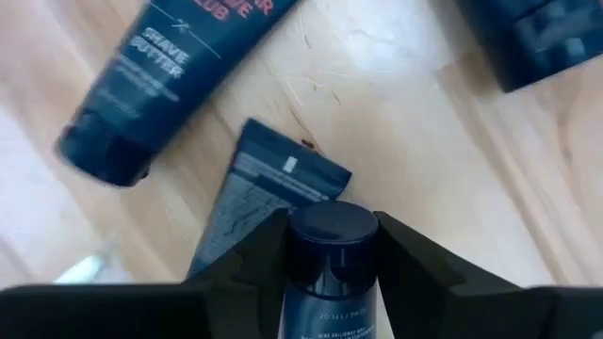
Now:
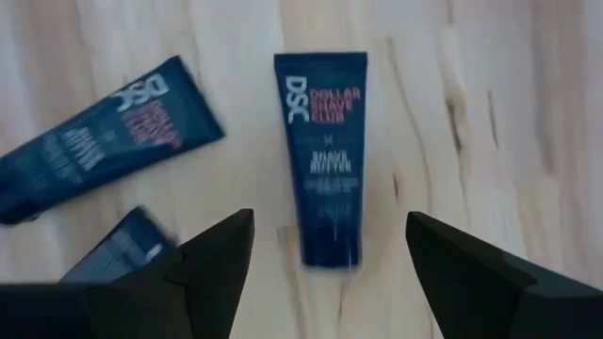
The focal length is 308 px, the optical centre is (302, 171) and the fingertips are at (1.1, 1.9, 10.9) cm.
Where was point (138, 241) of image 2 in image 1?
[266, 159]
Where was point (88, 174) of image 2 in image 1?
[180, 85]
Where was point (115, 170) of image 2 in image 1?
[207, 71]
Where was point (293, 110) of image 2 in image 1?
out of view
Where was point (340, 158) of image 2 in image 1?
out of view
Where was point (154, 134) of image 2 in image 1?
[234, 1]
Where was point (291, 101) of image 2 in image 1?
out of view
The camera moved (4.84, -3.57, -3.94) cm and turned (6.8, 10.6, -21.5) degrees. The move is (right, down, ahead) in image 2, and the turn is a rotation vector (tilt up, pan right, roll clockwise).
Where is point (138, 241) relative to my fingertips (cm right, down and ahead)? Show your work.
Same point in image 1: (266, 159)
Lens distortion: small
With the camera's turn undone = (266, 159) rotated by (-6.8, -10.6, 21.5) degrees = (208, 171)
Shift in x = 208 - 138 = 70 px
Pixels from centre = 208 - 302 = -94 px
Depth = (focal length · move right - pixels from centre · move ahead) / shift = (308 · 4.84 - (-94) · (-3.94)) / 70 = (1490.72 - 370.36) / 70 = 1120.36 / 70 = 16.0 cm
Right of the camera = (x - centre x) · depth / focal length = (138 - 302) · 16.0 / 308 = -8.5 cm
Down from the camera = (y - centre y) · depth / focal length = (241 - 171) · 16.0 / 308 = 3.6 cm
From the fingertips = (right, down, depth) - fingertips = (-8.5, 3.6, 16.0) - (1.1, 1.9, 10.9) = (-9.6, 1.7, 5.1) cm
If I closed now, would that point be between the fingertips? no
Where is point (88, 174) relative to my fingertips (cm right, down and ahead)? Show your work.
Same point in image 1: (180, 85)
Lens distortion: small
With the camera's turn undone = (180, 85) rotated by (-6.8, -10.6, 21.5) degrees = (152, 66)
Shift in y = 66 - 174 = -108 px
Pixels from centre = 66 - 171 = -105 px
Depth = (focal length · move down - pixels from centre · move ahead) / shift = (308 · (-3.57) - (-105) · (-3.94)) / (-108) = (-1099.56 - 413.7) / (-108) = -1513.26 / (-108) = 14.0 cm
Right of the camera ≈ -9.9 cm
Down from the camera ≈ 0.2 cm
From the fingertips = (right, down, depth) - fingertips = (-9.9, 0.2, 14.0) - (1.1, 1.9, 10.9) = (-11.0, -1.7, 3.1) cm
If I closed now, would that point be between the fingertips? no
